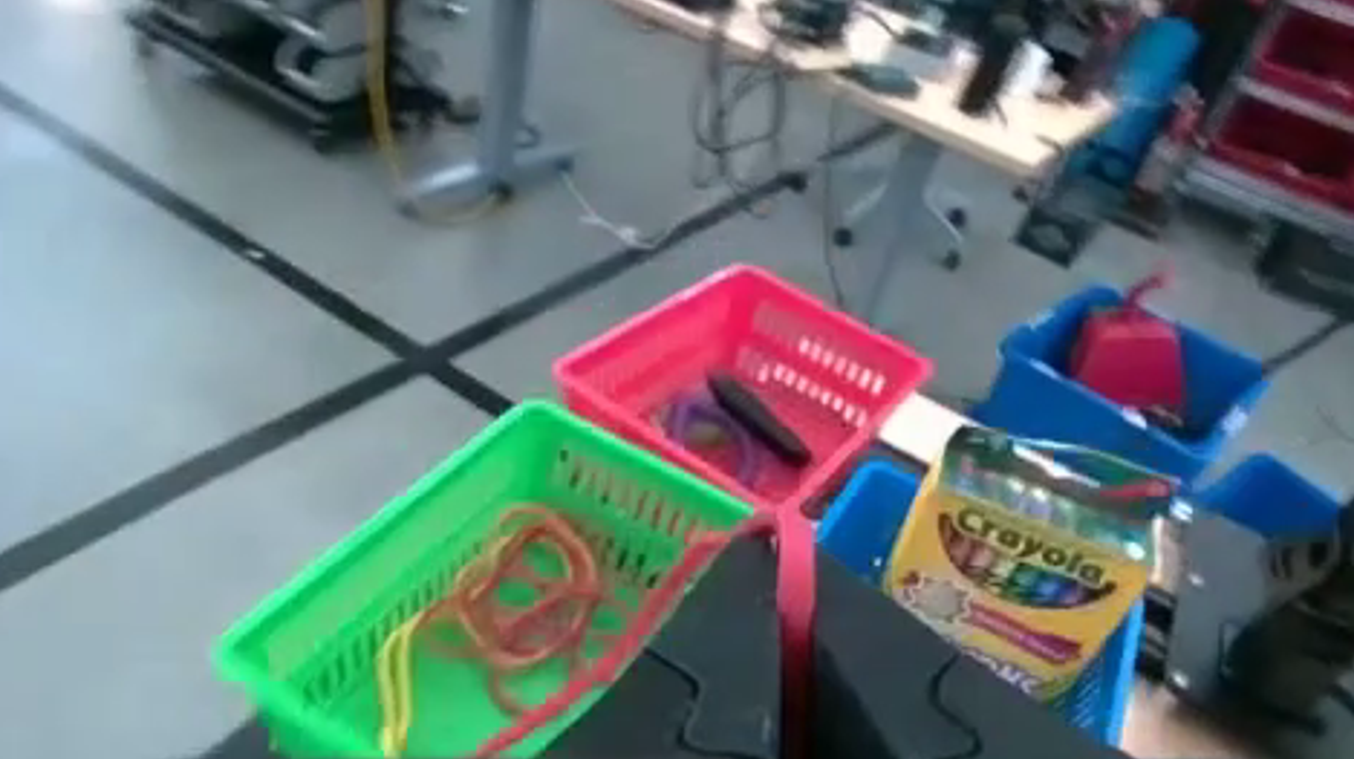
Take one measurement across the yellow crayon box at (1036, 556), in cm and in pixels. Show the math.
Actual span ≈ 7.4 cm
Edges: (917, 501), (1132, 602)
Apparent span = √((1132 − 917)² + (602 − 501)²) = 238 px
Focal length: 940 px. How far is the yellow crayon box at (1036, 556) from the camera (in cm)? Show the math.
Distance = focal length × actual span ÷ apparent span = 940 × 7.4 ÷ 238 = 29.2 cm
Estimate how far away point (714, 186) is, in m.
3.122
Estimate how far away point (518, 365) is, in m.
2.131
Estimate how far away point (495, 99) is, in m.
2.632
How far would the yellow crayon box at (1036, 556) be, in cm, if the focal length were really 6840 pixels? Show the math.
Distance = focal length × actual span ÷ apparent span = 6840 × 7.4 ÷ 238 = 212.7 cm
